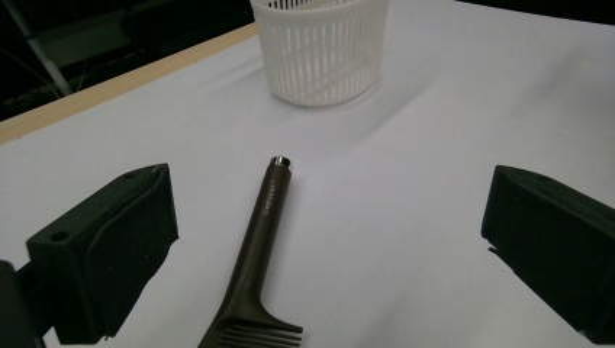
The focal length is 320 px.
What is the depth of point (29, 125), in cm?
31.5
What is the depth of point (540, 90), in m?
0.315
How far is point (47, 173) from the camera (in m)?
0.262
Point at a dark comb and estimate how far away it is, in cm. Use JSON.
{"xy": [244, 328], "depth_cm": 15.8}
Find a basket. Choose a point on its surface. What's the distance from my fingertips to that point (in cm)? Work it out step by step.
Where the fingertips would meet: pixel (335, 179), depth ≈ 11.2 cm
Basket: pixel (321, 35), depth ≈ 24.9 cm
Forward = object depth − fingertip depth = 24.9 − 11.2 = 13.7 cm
Right of the fingertips ≈ 0.1 cm
Down from the fingertips ≈ -11.2 cm
Total distance = √(forward² + right² + down²) = √(13.7² + 0.1² + (-11.2)²) = 17.7 cm
